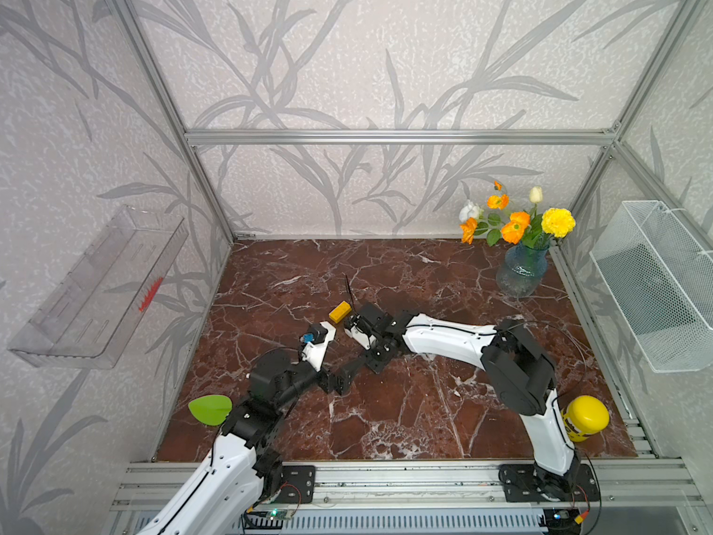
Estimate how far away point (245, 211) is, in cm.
118.6
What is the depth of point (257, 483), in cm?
61.9
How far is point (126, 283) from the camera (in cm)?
77.5
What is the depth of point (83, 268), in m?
0.662
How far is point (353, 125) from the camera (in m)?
0.960
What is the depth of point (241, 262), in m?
1.166
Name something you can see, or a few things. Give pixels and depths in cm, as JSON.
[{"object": "green plastic leaf", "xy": [210, 410], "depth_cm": 84.7}, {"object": "right circuit board", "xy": [560, 523], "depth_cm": 77.3}, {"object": "aluminium frame crossbar", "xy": [573, 137], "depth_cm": 95.7}, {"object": "blue glass vase", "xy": [523, 269], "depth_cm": 99.3}, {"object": "clear plastic tray", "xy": [84, 317], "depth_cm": 65.4}, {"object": "aluminium front rail", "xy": [629, 485], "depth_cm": 76.6}]
